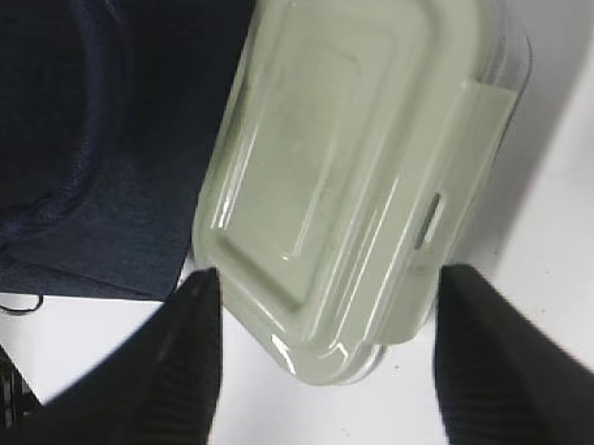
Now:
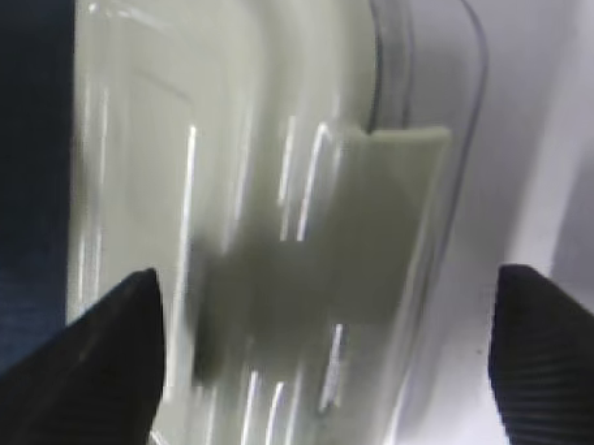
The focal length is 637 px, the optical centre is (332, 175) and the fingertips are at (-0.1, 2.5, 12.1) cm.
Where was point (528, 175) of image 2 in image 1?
[552, 128]
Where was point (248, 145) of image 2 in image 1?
[403, 89]
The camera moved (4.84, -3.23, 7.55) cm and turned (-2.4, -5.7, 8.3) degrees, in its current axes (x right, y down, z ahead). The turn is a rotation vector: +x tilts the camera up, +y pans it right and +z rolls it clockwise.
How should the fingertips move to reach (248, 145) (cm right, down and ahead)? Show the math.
Same point in image 1: (403, 89)
Lens distortion: small
Corrected for the turn = (403, 89) rotated by (2.4, 5.7, -8.3) degrees = (453, 46)
Disparity in x = 453 - 248 = 205 px
Pixels from centre = 453 - 332 = 121 px
Depth = (focal length * move right - pixels from centre * move ahead) / disparity = (637 * 4.84 - 121 * 7.55) / 205 = (3083.08 - 913.55) / 205 = 2169.53 / 205 = 10.6 cm
Right of the camera = (x - centre x) * depth / focal length = (248 - 332) * 10.6 / 637 = -1.4 cm
Down from the camera = (y - centre y) * depth / focal length = (145 - 175) * 10.6 / 637 = -0.5 cm
From the fingertips = (right, down, depth) - fingertips = (-1.4, -0.5, 10.6) - (-0.1, 2.5, 12.1) = (-1.3, -3.0, -1.5) cm
Is that point where the fingertips would close? no
